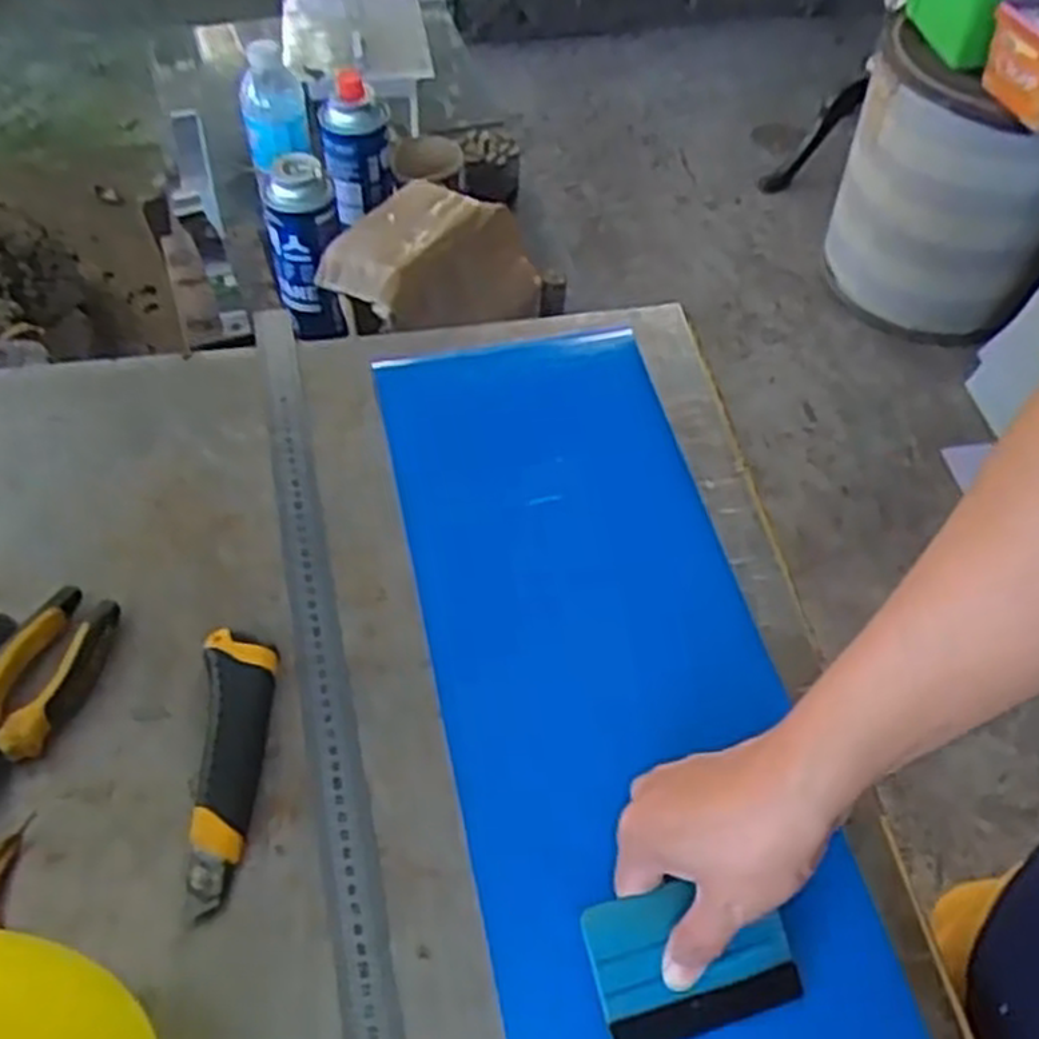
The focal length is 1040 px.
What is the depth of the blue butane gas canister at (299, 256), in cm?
96.4
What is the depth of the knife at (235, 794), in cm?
56.9
